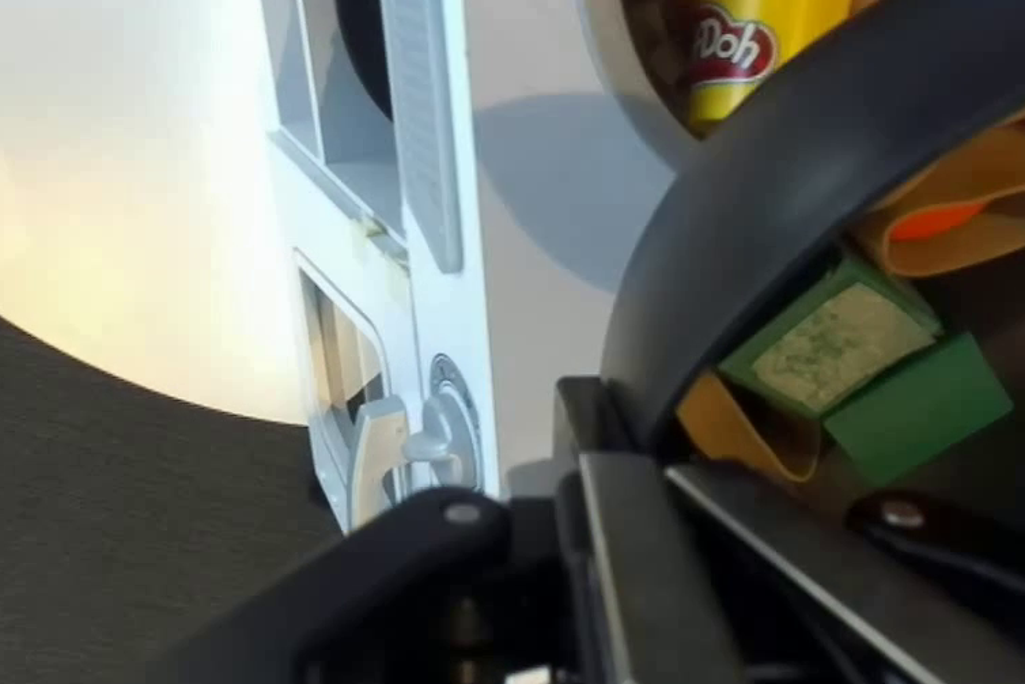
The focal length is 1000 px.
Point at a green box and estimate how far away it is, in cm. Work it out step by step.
Pixel: (938, 399)
Opposite edges: (847, 453), (990, 368)
Apparent span = √((990 − 847)² + (453 − 368)²) = 166 px
True span ≈ 2.9 cm
Depth = focal length × true span ÷ apparent span = 1000 × 2.9 ÷ 166 = 17.5 cm
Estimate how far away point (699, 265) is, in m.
0.136
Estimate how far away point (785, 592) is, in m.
0.108
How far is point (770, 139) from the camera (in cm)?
13.5
